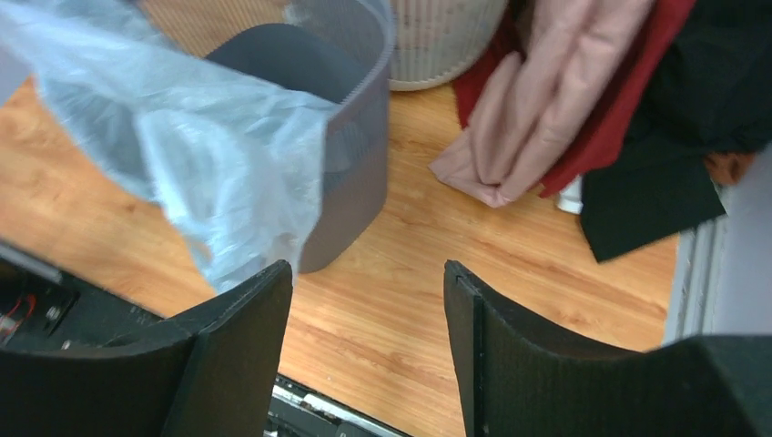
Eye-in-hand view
1. If one sentence says the pink garment at (543,91) is not left of centre and another says the pink garment at (543,91) is not right of centre, which sentence is correct, the second or the first?
the first
2. Turning the photo upside down by spinning it 180 degrees, on which side would the pink garment at (543,91) appear, left or right?
left
3. Could the gripper sweep through the whole left half of the photo and hit the part of the trash bag at (218,136)?
yes
